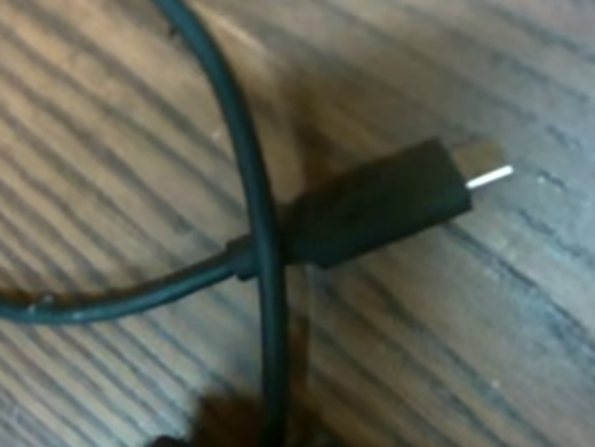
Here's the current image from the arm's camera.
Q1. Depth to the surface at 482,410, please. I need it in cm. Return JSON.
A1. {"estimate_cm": 10}

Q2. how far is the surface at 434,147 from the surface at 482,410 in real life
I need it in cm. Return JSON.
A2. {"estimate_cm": 4}

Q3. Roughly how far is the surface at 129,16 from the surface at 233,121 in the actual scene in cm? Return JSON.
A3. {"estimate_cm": 3}

